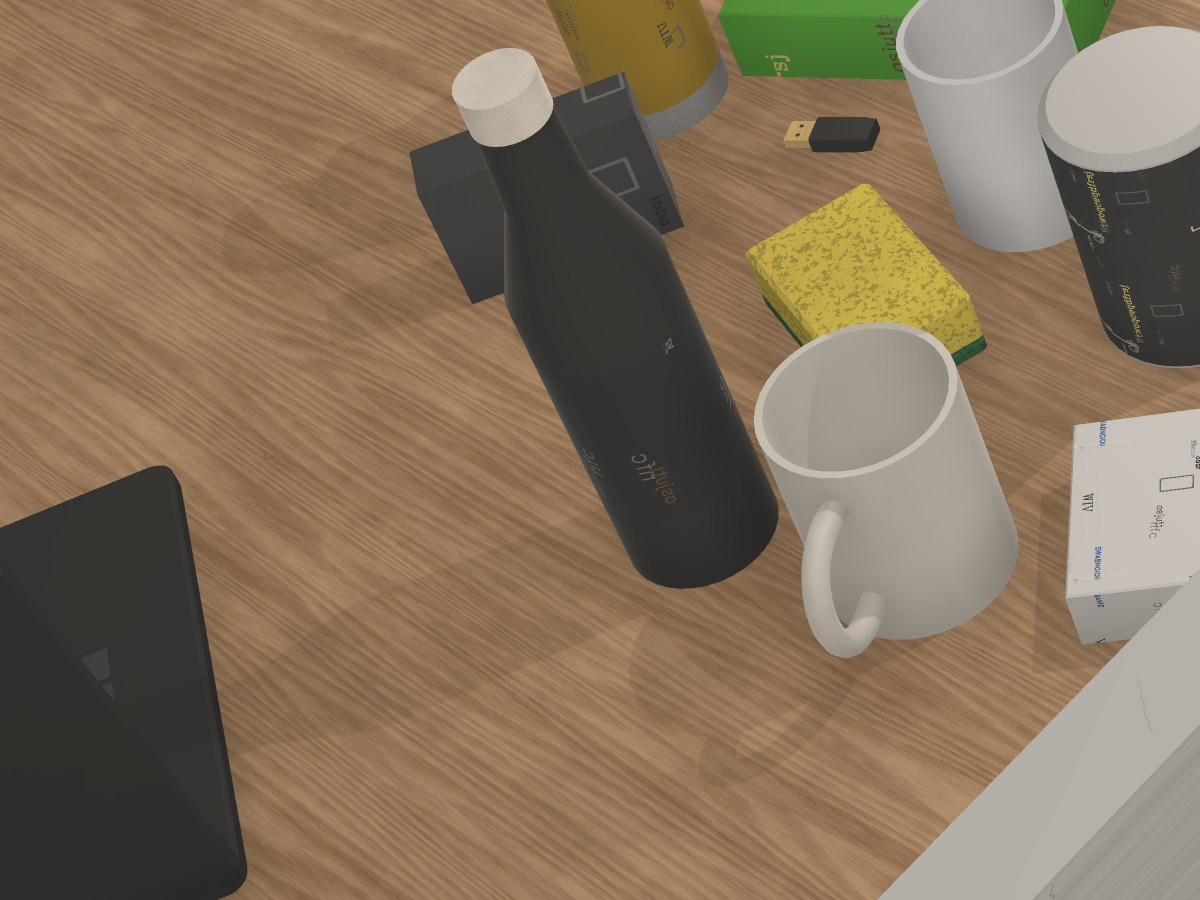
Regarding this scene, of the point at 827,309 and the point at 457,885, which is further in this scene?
the point at 827,309

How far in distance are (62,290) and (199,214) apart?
0.228 feet

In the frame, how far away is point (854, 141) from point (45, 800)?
0.449 meters

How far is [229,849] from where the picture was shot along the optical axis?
1.252 meters

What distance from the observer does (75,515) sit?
1417 millimetres

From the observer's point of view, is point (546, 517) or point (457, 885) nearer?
point (457, 885)

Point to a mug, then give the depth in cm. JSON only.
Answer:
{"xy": [899, 512], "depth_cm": 119.4}

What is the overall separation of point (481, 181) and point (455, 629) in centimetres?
19.4

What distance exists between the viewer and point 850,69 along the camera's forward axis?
145.7cm

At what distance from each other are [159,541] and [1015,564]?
355 millimetres

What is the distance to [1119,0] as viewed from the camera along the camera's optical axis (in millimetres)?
1440

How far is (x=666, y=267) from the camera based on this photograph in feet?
3.970

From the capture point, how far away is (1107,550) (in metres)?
1.202

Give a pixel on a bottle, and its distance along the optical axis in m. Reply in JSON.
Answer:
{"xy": [616, 341], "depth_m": 1.203}

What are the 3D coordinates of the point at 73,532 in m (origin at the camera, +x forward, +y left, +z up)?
(1.410, 0.214, -0.034)

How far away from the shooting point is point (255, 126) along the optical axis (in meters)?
1.577

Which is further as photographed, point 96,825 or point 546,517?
point 546,517

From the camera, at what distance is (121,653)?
1353 mm

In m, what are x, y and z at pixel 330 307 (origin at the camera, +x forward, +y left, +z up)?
(1.473, 0.114, 0.060)
